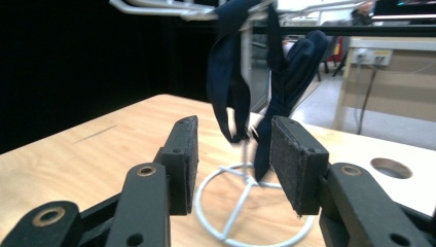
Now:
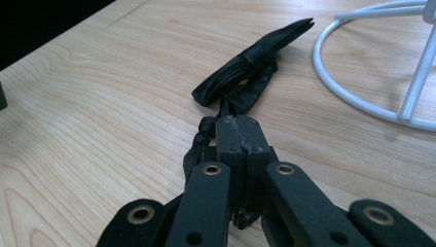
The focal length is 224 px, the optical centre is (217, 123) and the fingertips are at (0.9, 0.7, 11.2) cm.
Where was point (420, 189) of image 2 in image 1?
out of view
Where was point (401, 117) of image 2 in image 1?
[220, 238]
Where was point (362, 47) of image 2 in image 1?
[226, 189]
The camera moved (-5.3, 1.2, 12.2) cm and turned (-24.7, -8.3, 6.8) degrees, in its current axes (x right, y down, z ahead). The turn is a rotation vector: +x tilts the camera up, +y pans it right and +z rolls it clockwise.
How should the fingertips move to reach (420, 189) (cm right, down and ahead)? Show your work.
In image 1: out of view, so can't triangulate
Depth: about 10.1 cm
Right of the camera = (x - centre x) * depth / focal length = (420 - 217) * 10.1 / 224 = 9.2 cm
Down from the camera = (y - centre y) * depth / focal length = (189 - 123) * 10.1 / 224 = 3.0 cm
From the fingertips = (right, down, depth) - fingertips = (9.2, 3.0, 10.1) - (0.9, 0.7, 11.2) = (8.3, 2.3, -1.1) cm
Is that point where the fingertips would close? no
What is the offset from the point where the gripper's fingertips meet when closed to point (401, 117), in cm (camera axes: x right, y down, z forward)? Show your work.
In image 1: (220, 238)
Lens distortion: small
Corrected for the turn = (220, 238) rotated by (24.7, 8.3, -6.8) degrees = (258, 131)
Disparity in x = 258 - 401 = -143 px
Pixels from centre = 258 - 217 = 41 px
Depth = (focal length * move right - pixels from centre * move ahead) / disparity = (224 * (-5.3) - 41 * 12.2) / (-143) = (-1187.2 - 500.2) / (-143) = -1687.4 / (-143) = 11.8 cm
Right of the camera = (x - centre x) * depth / focal length = (401 - 217) * 11.8 / 224 = 9.7 cm
Down from the camera = (y - centre y) * depth / focal length = (117 - 123) * 11.8 / 224 = -0.3 cm
From the fingertips = (right, down, depth) - fingertips = (9.7, -0.3, 11.8) - (0.9, 0.7, 11.2) = (8.8, -1.0, 0.6) cm
Is that point where the fingertips would close? no
